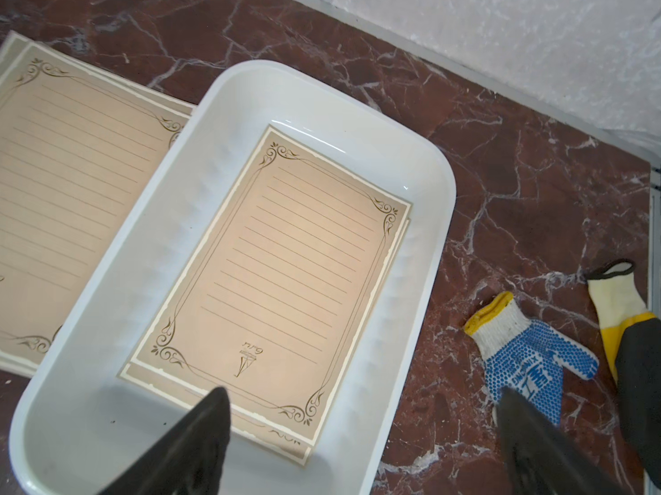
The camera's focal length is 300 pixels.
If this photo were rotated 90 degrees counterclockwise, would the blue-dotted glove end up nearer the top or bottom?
Top
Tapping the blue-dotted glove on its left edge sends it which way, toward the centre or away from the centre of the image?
Away from the centre
